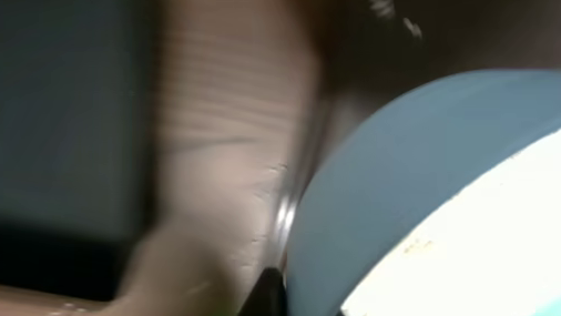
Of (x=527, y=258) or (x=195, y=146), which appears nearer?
(x=527, y=258)

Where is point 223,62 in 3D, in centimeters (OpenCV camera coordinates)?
(-3.1, -5.1, 19.5)

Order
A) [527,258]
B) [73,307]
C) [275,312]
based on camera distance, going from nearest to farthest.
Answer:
[275,312] → [527,258] → [73,307]

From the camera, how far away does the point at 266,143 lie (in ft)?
0.687

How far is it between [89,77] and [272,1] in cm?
10.9

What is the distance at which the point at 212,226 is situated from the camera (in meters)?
0.231

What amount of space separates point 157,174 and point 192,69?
0.223 feet

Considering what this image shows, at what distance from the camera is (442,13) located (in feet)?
0.589

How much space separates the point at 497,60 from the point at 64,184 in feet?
0.853

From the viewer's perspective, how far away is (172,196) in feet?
0.739

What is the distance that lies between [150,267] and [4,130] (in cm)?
12.1

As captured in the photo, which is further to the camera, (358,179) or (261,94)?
(261,94)

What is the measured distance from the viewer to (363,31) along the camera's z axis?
18.5cm

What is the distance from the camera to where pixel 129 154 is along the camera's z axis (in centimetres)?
21.6

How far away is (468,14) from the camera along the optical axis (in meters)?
0.179

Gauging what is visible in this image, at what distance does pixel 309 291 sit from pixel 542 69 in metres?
0.188

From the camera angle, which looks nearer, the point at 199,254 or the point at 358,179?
the point at 358,179

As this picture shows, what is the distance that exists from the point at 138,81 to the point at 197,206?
0.082m

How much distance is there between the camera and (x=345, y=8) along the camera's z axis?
182 mm

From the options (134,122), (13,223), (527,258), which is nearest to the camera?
(527,258)

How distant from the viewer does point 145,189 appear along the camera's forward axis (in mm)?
224

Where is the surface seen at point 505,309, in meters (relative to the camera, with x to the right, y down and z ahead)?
(0.073, 0.050, 0.115)

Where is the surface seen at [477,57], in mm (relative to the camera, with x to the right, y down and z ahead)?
(103, -53, 185)
